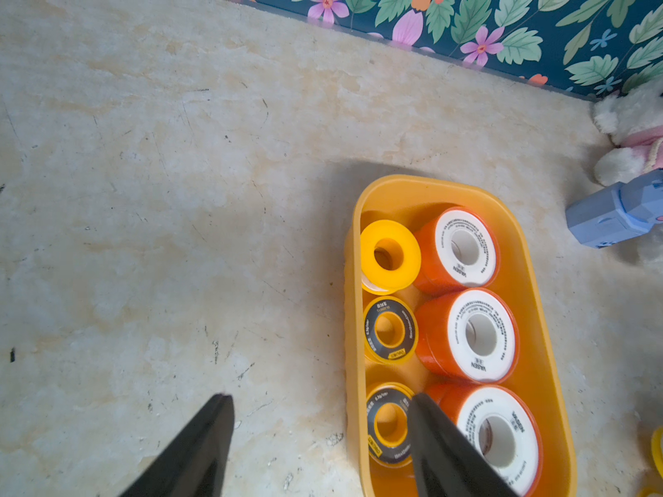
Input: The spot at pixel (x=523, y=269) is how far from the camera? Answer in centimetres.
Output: 24.7 centimetres
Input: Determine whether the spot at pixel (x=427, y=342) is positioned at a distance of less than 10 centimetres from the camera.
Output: no
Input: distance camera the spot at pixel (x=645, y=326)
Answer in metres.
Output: 0.352 metres
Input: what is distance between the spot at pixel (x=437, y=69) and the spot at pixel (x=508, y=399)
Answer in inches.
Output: 15.7 inches
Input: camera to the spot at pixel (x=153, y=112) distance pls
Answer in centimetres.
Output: 27.6 centimetres
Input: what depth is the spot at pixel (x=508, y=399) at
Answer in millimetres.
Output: 216 millimetres
